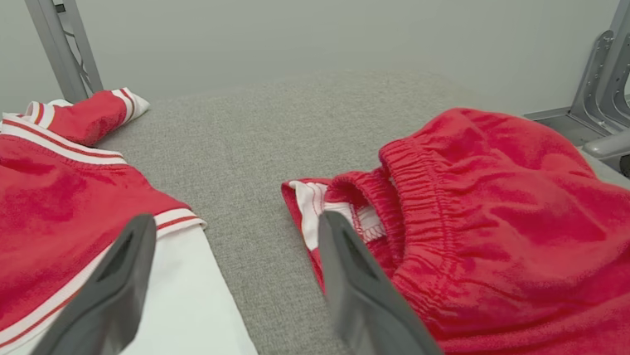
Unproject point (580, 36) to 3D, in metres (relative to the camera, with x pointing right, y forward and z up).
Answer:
(0.488, 0.867, 0.262)

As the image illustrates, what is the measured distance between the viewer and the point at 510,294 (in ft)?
0.50

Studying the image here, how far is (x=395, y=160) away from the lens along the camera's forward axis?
20.4 cm

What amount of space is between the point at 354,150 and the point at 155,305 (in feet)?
0.57

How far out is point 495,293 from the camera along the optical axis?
151 mm

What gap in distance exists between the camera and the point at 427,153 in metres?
0.20

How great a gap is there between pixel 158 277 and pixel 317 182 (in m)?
0.10

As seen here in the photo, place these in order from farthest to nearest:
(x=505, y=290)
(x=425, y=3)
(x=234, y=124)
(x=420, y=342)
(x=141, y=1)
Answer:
(x=425, y=3), (x=141, y=1), (x=234, y=124), (x=505, y=290), (x=420, y=342)

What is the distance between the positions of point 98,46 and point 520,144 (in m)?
0.59

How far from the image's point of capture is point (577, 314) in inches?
6.51

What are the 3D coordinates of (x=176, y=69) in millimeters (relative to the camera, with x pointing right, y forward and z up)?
(-226, 649, 179)

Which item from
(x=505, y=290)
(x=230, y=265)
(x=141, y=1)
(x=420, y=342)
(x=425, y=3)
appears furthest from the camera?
(x=425, y=3)

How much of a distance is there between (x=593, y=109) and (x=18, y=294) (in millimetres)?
1087

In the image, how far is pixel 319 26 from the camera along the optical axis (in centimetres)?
69.1

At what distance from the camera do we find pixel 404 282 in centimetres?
14.9

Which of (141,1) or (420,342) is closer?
(420,342)

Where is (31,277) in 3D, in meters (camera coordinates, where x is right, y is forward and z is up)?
(-0.130, 0.167, -0.046)

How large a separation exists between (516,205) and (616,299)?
4.7 centimetres

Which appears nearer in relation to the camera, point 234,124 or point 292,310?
point 292,310

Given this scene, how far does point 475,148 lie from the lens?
8.48 inches

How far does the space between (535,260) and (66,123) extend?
0.999 ft

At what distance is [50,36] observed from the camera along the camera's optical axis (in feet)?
1.81
